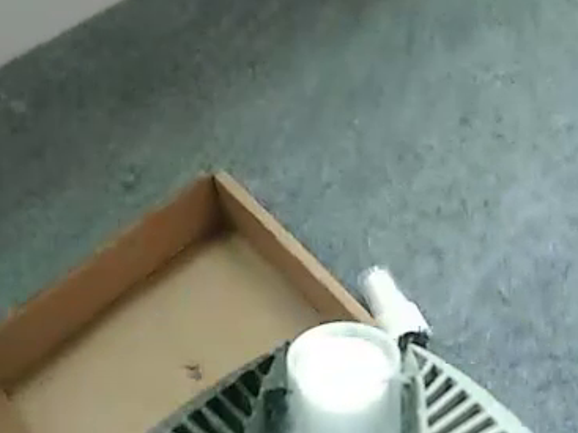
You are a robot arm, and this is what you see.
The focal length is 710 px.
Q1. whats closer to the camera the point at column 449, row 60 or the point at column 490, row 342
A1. The point at column 490, row 342.

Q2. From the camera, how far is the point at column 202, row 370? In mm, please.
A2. 333 millimeters.

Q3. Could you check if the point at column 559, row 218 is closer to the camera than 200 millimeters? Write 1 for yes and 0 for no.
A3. 0

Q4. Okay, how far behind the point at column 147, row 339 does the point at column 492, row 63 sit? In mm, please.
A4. 57 millimeters.

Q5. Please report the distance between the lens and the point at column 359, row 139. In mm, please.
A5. 387 millimeters.

